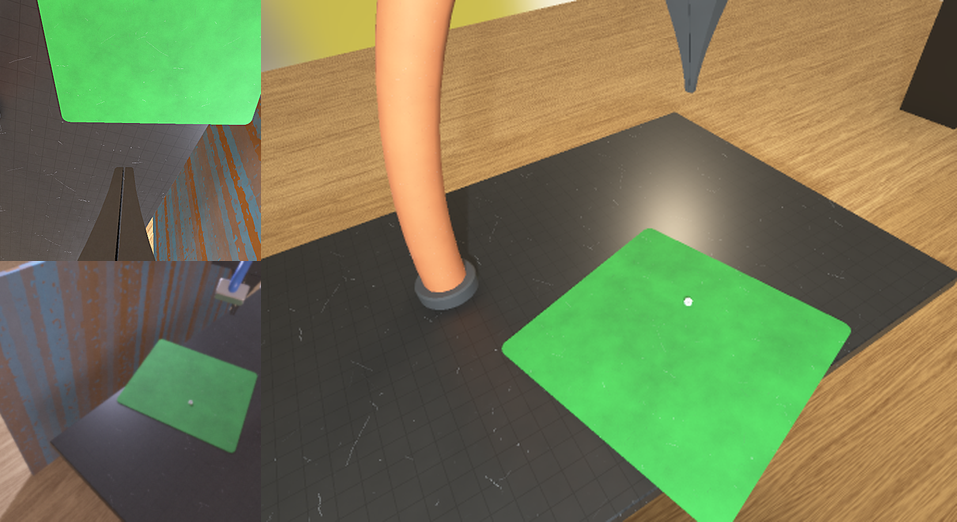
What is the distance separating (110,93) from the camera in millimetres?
464

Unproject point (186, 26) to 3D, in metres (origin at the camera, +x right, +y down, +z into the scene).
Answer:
(0.079, -0.146, 0.384)

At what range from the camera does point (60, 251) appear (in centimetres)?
84.1

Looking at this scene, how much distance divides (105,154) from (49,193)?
18.8cm

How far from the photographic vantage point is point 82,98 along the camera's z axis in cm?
47.4

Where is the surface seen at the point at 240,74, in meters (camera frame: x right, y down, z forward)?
(0.175, -0.089, 0.429)

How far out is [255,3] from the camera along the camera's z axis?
35.8cm

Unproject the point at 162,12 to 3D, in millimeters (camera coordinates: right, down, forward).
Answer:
(43, -161, 372)

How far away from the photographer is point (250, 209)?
2.828 feet

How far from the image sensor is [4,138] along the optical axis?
54.5cm

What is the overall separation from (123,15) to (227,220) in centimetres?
83.7

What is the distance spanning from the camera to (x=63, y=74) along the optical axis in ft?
1.46

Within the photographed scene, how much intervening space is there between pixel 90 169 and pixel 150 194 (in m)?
0.16

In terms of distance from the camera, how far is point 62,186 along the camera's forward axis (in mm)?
637

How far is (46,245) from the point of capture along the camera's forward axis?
2.688 ft
